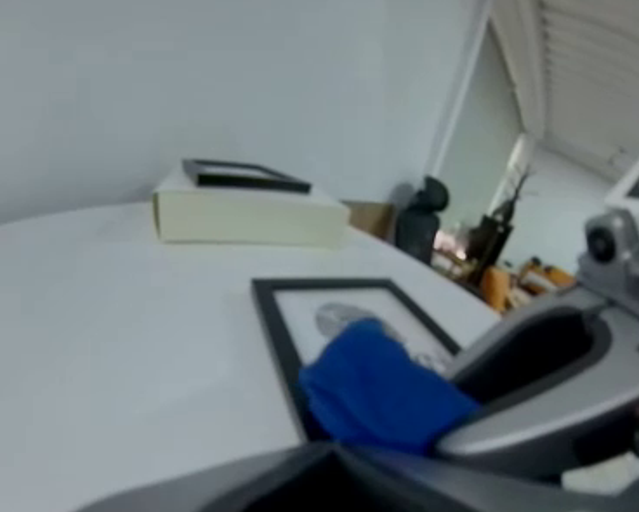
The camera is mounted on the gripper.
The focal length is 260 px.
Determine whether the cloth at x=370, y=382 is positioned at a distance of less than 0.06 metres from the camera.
no
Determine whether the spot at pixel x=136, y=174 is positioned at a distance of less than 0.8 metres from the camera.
yes
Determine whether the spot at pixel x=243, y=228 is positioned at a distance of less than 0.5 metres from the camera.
yes
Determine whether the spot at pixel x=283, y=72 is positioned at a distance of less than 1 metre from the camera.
yes
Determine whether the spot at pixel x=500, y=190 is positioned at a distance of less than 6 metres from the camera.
yes
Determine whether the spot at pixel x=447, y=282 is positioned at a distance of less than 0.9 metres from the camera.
yes
